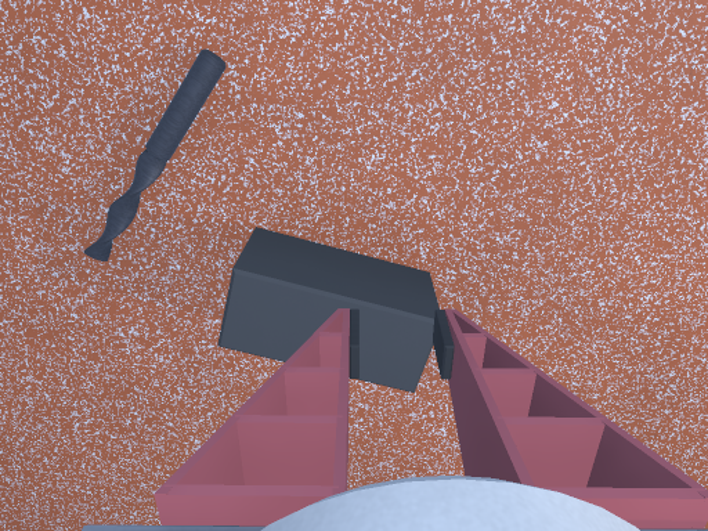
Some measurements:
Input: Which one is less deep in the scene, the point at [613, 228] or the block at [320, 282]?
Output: the block at [320, 282]
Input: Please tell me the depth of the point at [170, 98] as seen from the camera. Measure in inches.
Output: approximately 8 in
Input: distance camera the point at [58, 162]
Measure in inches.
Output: approximately 8 in
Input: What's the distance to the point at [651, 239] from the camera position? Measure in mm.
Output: approximately 224 mm
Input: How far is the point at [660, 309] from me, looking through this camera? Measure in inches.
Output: approximately 9 in
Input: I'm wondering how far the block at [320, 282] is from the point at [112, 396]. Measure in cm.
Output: approximately 14 cm
